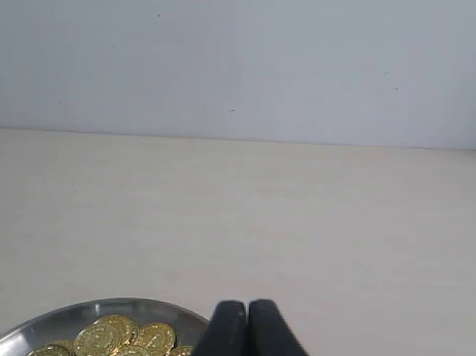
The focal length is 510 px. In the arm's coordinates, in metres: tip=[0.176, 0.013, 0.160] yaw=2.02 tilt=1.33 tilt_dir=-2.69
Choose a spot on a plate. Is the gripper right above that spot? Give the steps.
Plate: pixel (23, 332)
Where the gripper would land: below the image
Gap right in the image ≈ -0.162 m
Gap up in the image ≈ 0.177 m
Image right, in the arm's axes = (cos(yaw), sin(yaw)) = (cos(2.02), sin(2.02)) = (-0.434, 0.901)
Image up, in the arm's axes = (-sin(yaw), cos(yaw)) = (-0.901, -0.434)
Move = gap right * image right + gap up * image up = -0.162 * (-0.434, 0.901) + 0.177 * (-0.901, -0.434) = (-0.089, -0.223) m
Target = tip + move = (0.176, 0.013) + (-0.089, -0.223) = (0.087, -0.210) m
Distance to move = sqrt((-0.089)^2 + (-0.223)^2) = 0.240 m
Lined up (within 0.02 m)? 0.240 >= 0.02, so no
